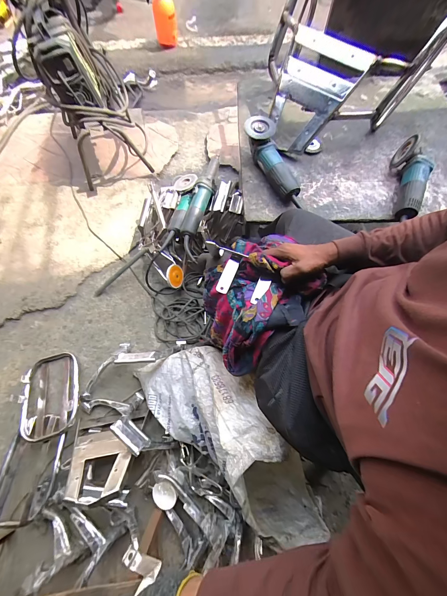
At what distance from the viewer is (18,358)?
3.344 feet

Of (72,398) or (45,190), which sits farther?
(45,190)

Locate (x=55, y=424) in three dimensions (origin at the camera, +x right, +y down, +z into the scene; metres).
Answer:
(-0.598, 0.450, 0.882)

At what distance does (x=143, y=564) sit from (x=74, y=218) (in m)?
1.301

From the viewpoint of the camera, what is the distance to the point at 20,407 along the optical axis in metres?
0.946

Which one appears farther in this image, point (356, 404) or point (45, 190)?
point (45, 190)

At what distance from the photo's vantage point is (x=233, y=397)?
0.583 meters

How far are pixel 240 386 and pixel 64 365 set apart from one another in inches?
30.66

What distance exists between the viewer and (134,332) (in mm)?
1035

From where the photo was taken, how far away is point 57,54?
34.38 inches

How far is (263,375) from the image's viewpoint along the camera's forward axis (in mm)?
482

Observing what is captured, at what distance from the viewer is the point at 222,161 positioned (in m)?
1.416

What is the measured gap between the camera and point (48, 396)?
0.968 metres

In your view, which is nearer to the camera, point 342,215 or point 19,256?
point 342,215

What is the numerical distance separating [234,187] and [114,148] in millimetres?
690

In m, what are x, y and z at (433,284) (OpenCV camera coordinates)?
(0.207, -0.013, 0.243)

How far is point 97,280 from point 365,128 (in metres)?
1.261

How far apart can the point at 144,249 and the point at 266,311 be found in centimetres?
74.3

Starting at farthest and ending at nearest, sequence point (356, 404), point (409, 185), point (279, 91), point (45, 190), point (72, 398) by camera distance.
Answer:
point (45, 190)
point (72, 398)
point (279, 91)
point (409, 185)
point (356, 404)

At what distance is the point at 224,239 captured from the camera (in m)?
1.082

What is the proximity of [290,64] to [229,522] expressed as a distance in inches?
60.45

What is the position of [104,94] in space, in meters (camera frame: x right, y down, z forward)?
(-0.622, -1.069, 1.297)

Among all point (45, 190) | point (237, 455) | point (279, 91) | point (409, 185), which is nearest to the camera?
point (237, 455)
